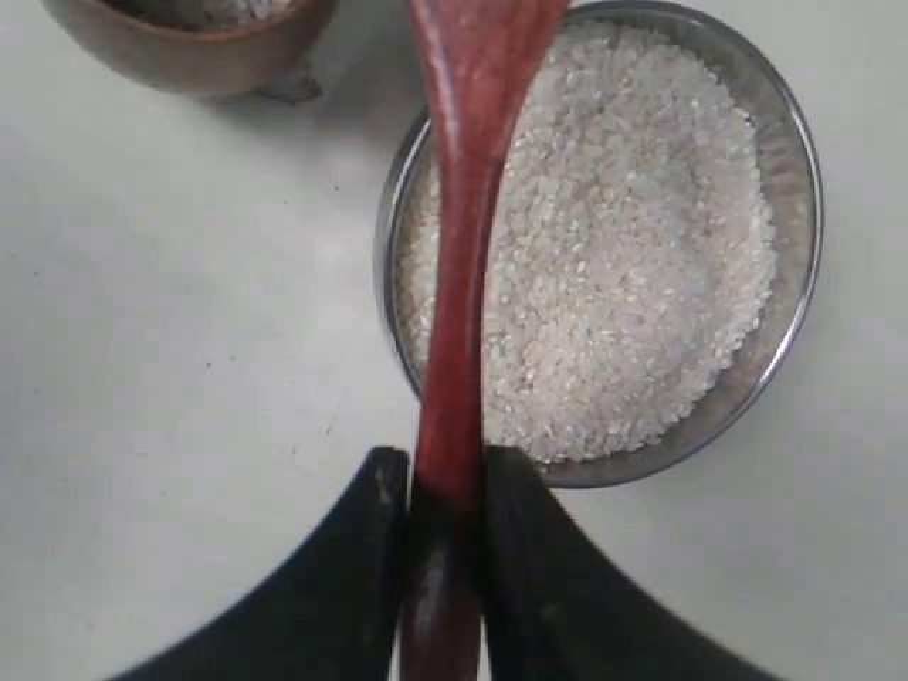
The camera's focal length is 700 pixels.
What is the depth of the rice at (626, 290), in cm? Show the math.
True size ≈ 12.4 cm
Opposite edges: (594, 457), (674, 45)
Size in pixels = sqrt((674 - 594)^2 + (457 - 45)^2) = 420 px
Distance = focal length * true size / size in pixels = 700 * 12.4 / 420 = 20.7 cm
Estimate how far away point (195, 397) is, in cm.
23.6
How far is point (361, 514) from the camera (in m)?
0.091
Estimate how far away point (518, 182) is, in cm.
18.9
